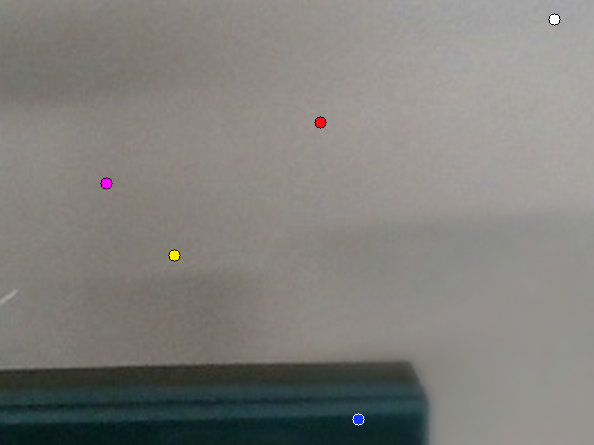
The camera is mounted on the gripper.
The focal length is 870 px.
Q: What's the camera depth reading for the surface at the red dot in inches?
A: 7.8 inches
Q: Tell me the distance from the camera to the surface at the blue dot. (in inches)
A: 4.9 inches
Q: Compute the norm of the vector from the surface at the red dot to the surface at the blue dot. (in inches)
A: 3.6 inches
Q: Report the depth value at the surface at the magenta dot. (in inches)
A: 7.9 inches
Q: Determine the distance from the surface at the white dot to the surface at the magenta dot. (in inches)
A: 4.2 inches
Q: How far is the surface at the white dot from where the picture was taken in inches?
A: 7.6 inches
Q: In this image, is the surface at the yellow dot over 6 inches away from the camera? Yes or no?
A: Yes
